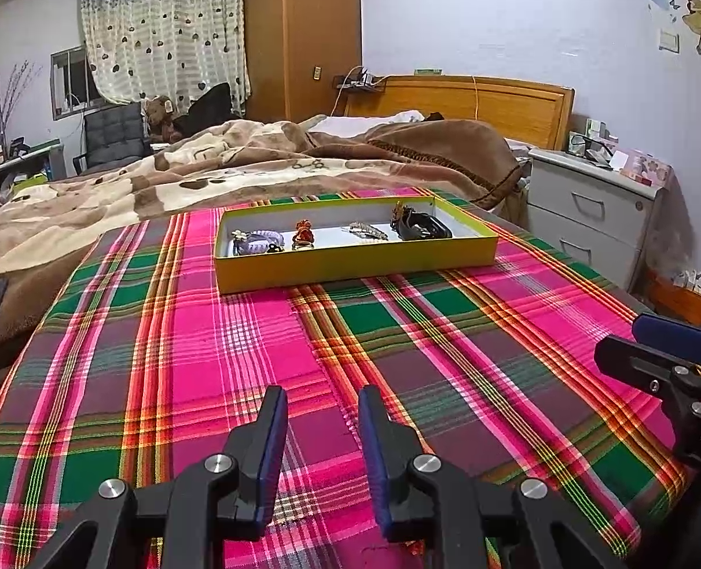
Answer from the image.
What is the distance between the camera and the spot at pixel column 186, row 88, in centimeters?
About 219.9 centimeters.

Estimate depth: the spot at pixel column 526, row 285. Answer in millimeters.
Its depth is about 323 millimeters.

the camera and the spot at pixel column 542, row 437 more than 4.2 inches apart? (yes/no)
yes

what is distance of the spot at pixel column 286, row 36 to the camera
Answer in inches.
It's about 68.7 inches away.

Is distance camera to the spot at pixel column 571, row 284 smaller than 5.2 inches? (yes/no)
no

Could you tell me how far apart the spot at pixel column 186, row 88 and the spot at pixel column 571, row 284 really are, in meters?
Roughly 2.809 meters in a straight line.

